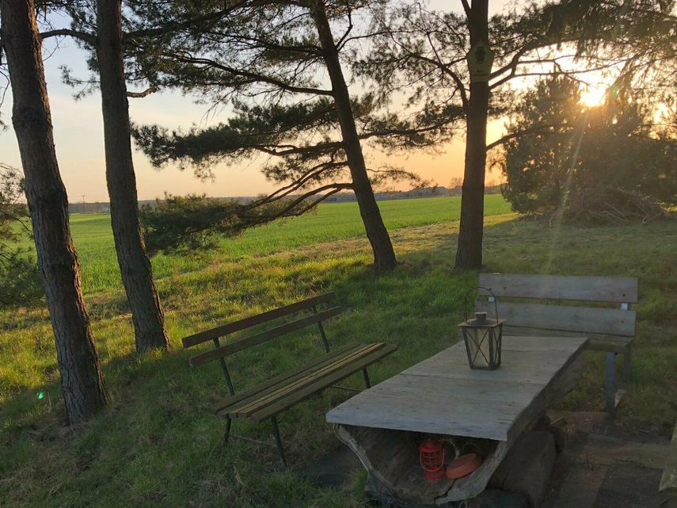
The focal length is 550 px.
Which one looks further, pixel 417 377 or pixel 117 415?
pixel 117 415

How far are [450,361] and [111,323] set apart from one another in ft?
23.2

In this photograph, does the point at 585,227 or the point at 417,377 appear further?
the point at 585,227

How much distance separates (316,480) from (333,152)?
793 centimetres

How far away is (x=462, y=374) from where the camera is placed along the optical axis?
3.03m

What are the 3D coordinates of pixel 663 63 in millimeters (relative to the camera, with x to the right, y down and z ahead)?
(3894, -2285, 6704)

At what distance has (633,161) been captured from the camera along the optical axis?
2007 centimetres

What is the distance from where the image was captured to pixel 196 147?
924 cm

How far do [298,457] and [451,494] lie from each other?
138 cm

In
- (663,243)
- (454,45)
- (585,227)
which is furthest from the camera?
(585,227)

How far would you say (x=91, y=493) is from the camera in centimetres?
342

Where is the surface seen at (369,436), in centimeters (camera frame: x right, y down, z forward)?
(15, 92, 277)

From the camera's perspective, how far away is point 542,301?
7272mm

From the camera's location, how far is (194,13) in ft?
25.5

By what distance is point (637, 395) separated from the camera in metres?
4.07

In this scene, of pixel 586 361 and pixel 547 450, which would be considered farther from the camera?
pixel 586 361

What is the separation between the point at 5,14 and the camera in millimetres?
4248

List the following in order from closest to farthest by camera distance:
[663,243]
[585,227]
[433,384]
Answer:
[433,384] < [663,243] < [585,227]

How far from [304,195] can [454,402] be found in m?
8.20

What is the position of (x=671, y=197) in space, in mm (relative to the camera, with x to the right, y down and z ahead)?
(12564, -2125, 21166)

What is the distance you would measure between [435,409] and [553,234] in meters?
16.8

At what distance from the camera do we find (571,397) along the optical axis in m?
4.17

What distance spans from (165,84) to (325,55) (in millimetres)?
2852
